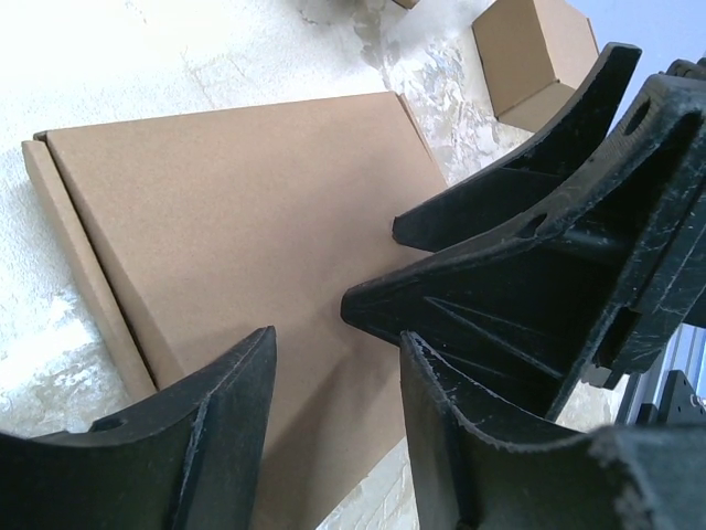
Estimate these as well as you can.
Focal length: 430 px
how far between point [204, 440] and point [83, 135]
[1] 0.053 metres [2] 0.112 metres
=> 2
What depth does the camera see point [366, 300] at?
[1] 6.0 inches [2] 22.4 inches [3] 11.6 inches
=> 1
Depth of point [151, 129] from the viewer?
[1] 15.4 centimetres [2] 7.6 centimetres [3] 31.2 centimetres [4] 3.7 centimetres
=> 1
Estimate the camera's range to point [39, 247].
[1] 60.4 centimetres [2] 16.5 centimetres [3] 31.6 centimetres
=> 2
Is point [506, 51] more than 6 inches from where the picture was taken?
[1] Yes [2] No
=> 1
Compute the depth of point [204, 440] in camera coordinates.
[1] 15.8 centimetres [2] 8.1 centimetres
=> 2
